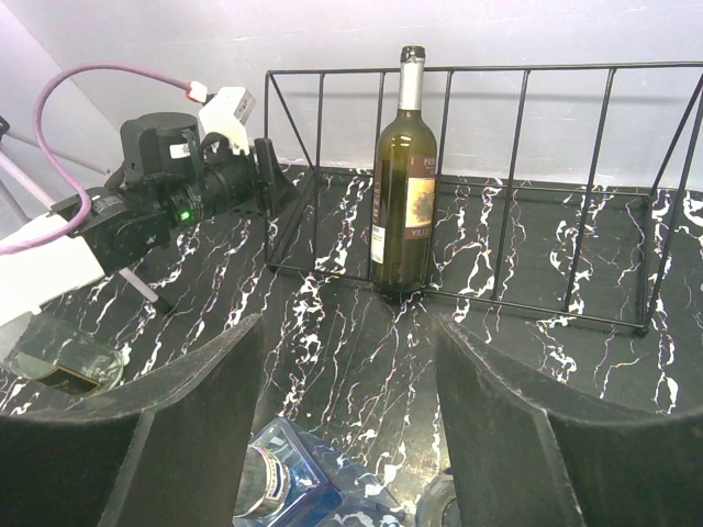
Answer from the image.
In the real scene, the rack at (599, 144) and the bottle at (403, 220) are separated by 10.2 in, point to point.
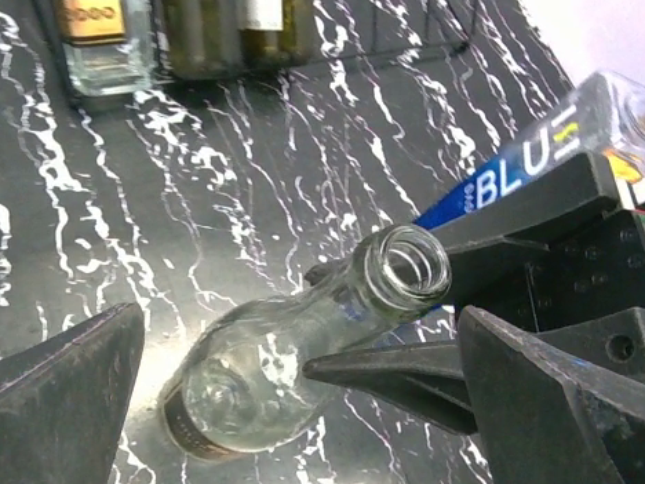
In the real scene, the blue-labelled bottle at (538, 159) and the spot at (302, 450) are separated by 11.1 in, point to point.
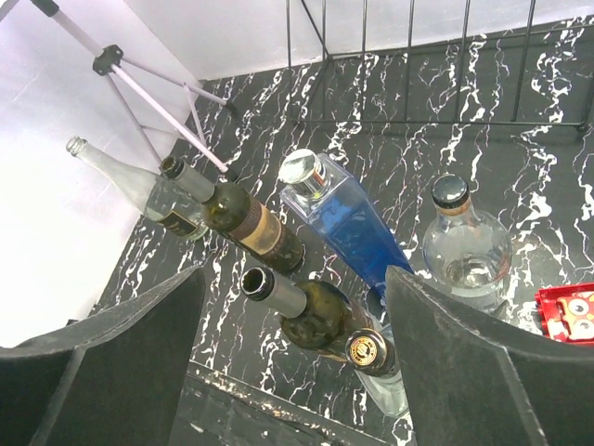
In the real scene, the spot at (181, 97) and the spot at (180, 104) are separated by 0.9 in, point to point.
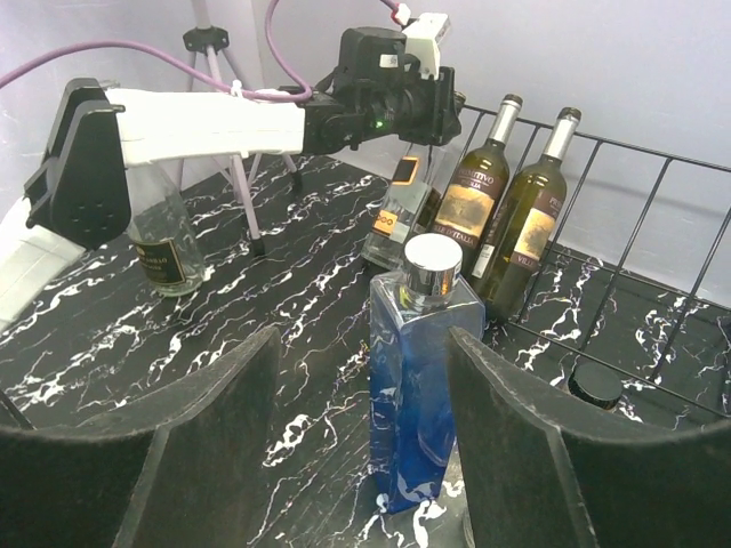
In the real scene, the spot at (632, 191) and the blue bottle at (414, 400) are separated by 21.5 in, point to point.
